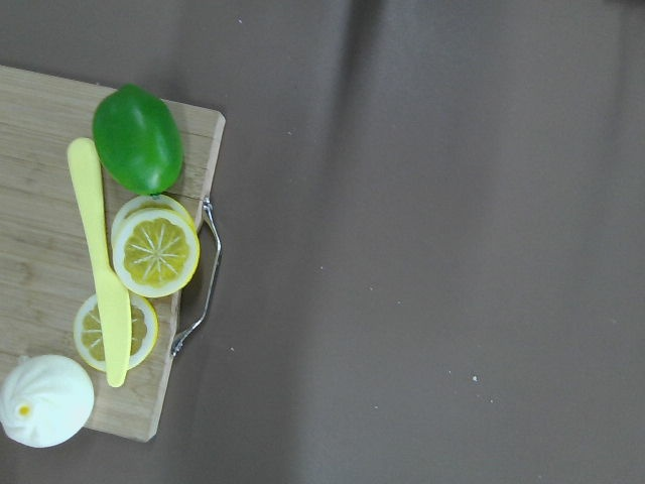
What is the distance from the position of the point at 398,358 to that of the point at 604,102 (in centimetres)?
24.5

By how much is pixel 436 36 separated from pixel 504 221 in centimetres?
14.7

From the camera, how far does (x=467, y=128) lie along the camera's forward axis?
34.8 cm

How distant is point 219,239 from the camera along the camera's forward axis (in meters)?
0.34

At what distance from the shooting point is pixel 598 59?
0.35 m

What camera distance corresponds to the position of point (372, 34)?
35.1cm

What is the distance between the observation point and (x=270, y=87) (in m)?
0.35

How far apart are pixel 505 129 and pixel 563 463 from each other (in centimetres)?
24.8

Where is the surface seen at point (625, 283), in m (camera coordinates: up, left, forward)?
(-0.032, -0.222, 0.342)

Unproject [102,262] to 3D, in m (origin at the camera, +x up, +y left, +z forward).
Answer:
(-0.015, 0.154, 0.325)

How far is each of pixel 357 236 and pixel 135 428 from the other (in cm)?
20.8

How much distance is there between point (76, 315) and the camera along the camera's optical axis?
1.085 ft

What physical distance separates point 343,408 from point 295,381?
0.131ft

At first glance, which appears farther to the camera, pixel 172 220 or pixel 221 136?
pixel 221 136

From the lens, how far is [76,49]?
357 mm

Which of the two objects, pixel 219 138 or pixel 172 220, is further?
pixel 219 138

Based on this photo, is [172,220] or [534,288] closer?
[172,220]

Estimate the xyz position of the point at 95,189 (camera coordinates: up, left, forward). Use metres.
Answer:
(0.036, 0.161, 0.328)

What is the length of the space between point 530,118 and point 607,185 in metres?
0.07

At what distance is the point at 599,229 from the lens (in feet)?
1.13

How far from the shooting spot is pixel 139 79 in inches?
13.94
